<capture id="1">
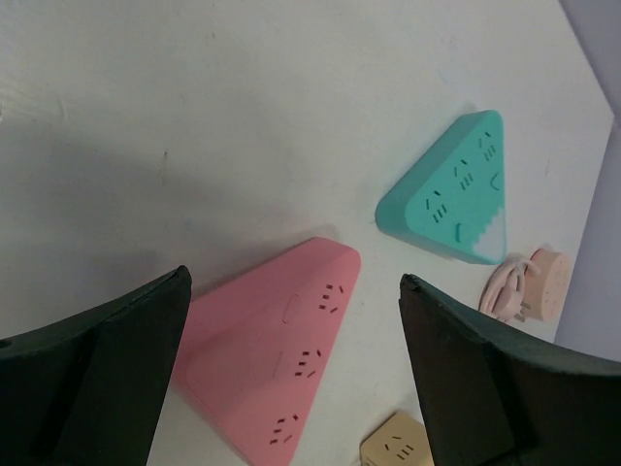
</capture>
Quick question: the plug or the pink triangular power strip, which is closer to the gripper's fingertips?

The pink triangular power strip.

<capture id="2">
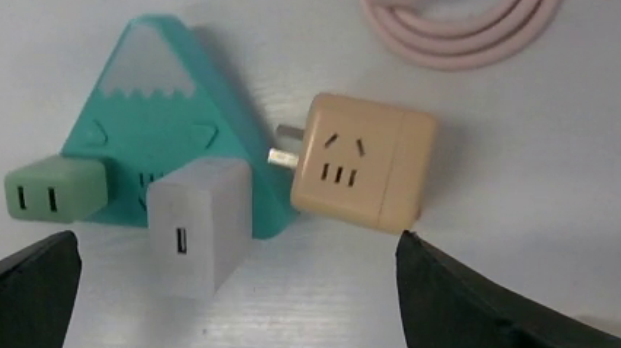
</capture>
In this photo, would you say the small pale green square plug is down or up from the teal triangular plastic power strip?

Down.

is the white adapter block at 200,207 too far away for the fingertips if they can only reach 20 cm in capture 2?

No.

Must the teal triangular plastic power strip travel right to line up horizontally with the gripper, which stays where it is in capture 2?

Yes.

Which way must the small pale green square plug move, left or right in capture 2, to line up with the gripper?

Right.

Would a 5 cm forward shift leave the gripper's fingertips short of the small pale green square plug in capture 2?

Yes.

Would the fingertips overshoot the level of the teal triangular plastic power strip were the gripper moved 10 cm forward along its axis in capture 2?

No.

